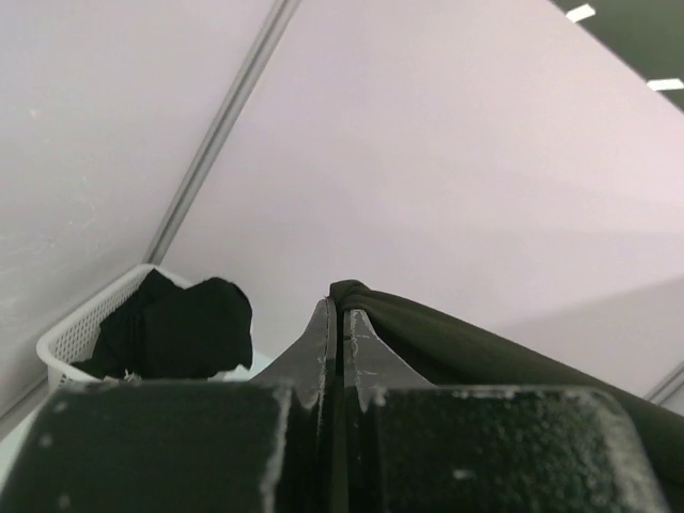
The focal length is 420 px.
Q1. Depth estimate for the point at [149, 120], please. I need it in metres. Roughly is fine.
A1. 0.54 m

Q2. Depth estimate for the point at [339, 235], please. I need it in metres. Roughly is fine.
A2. 0.90 m

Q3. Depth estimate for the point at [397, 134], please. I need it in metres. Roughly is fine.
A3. 0.82 m

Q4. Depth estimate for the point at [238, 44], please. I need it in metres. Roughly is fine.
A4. 0.69 m

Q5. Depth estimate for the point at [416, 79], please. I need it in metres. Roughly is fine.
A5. 0.79 m

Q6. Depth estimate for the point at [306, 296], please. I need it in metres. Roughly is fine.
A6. 0.95 m

